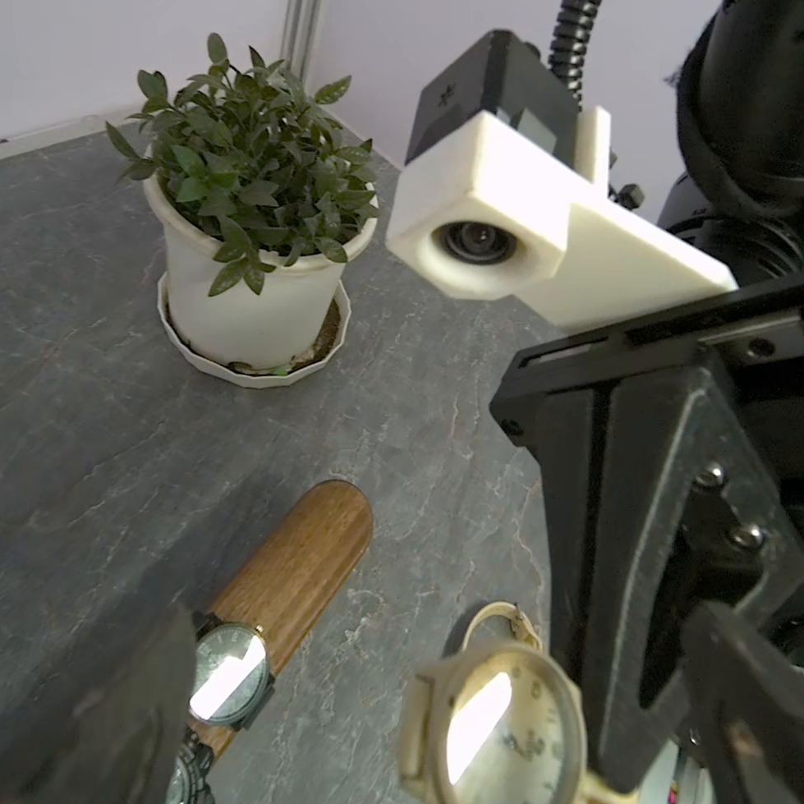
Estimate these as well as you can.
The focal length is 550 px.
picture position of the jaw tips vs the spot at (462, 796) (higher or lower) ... Higher
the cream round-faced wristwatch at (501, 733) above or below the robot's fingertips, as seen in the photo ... Below
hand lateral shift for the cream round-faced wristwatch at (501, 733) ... Right 0.5 inches
